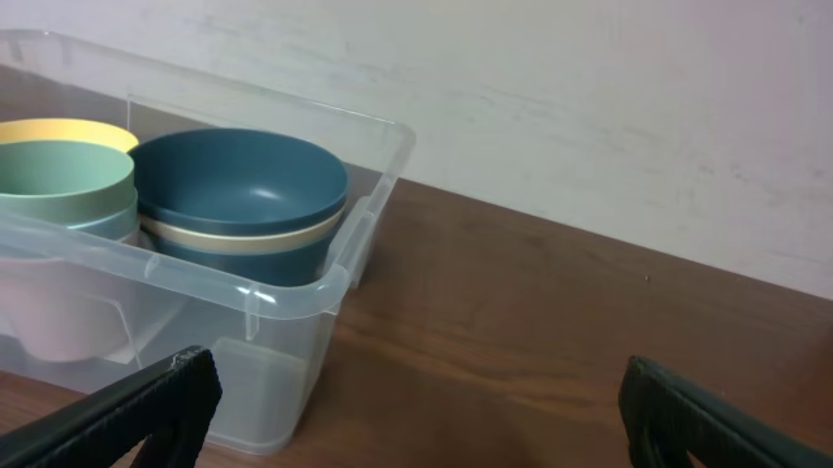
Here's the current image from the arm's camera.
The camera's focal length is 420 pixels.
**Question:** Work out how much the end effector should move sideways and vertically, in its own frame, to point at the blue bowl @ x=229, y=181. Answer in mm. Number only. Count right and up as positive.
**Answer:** [-168, -45]

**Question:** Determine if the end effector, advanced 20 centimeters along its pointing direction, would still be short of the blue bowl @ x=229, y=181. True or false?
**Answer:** true

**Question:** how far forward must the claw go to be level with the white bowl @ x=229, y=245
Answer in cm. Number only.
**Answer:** 15.9

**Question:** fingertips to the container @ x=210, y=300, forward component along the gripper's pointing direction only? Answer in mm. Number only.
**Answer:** 59

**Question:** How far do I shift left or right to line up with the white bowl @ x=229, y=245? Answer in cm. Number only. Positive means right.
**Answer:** -11.3

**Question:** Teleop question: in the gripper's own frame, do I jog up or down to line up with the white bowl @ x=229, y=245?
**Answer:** down

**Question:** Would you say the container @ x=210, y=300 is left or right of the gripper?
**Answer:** left

